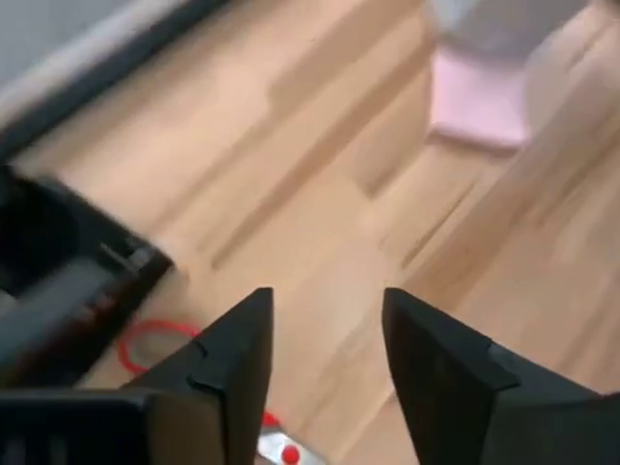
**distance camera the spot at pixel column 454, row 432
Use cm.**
About 7.0 centimeters.

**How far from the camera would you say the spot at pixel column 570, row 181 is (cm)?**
Looks like 33.6 centimeters.

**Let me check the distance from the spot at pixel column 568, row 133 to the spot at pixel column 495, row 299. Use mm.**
Close to 161 millimeters.

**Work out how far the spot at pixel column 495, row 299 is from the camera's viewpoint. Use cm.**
About 29.8 centimeters.

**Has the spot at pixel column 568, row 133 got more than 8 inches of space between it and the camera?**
Yes

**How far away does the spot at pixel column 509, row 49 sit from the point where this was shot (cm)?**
Roughly 34.3 centimeters from the viewpoint.

